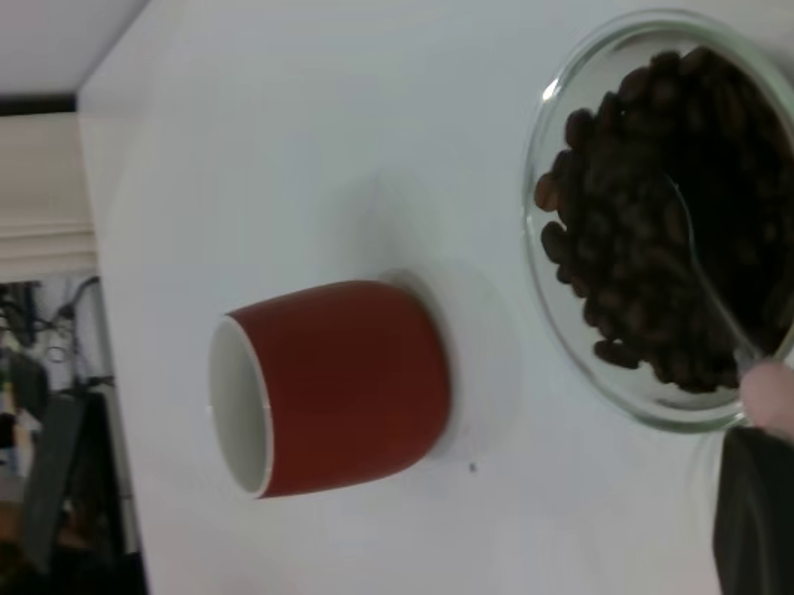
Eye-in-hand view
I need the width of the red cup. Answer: 110 millimetres.
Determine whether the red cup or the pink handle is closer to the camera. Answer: The pink handle.
